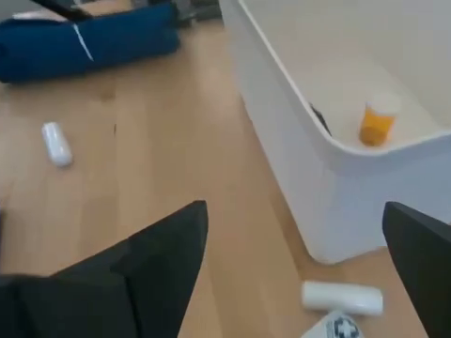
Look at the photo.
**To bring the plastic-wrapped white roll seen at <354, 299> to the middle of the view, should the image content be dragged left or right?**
Left.

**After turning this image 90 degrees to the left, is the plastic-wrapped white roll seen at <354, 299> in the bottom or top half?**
Top.

